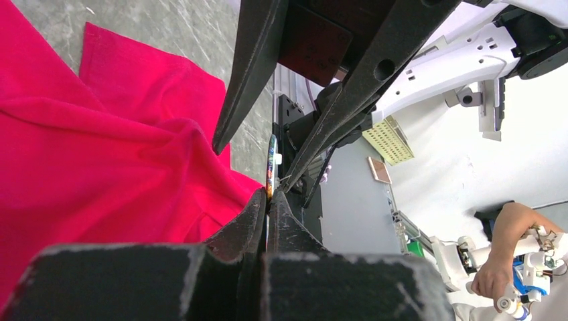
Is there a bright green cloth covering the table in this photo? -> No, there isn't.
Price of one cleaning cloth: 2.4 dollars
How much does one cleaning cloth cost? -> One cleaning cloth costs 2.4 dollars.
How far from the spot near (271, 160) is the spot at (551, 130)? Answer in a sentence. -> Measured in 3D, the distance from the spot at (551, 130) to the spot near (271, 160) is 64.6 in.
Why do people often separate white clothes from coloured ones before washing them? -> They do it so that dye from the coloured clothes doesn't stain the white ones.
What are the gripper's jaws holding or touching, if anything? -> They appear to be touching red fabric.
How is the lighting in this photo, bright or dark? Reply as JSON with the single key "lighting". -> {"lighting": "bright"}
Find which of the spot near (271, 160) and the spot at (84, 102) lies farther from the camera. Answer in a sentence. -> Given the spot near (271, 160) and the spot at (84, 102), the farther one from the lens is the spot at (84, 102).
